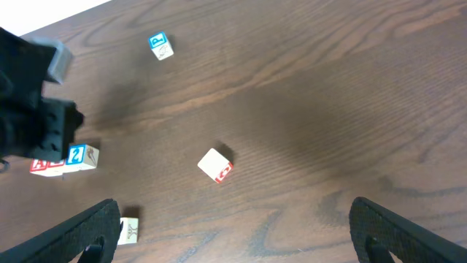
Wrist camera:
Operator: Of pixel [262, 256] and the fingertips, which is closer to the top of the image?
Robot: the fingertips
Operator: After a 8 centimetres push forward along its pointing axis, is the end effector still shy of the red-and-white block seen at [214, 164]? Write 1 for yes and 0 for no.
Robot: 1
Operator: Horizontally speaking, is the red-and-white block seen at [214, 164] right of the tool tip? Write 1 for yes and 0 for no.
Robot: 0
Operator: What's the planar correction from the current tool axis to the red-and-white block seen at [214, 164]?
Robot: left by 2.2 centimetres; down by 9.3 centimetres
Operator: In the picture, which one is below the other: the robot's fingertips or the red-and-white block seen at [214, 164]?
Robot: the robot's fingertips
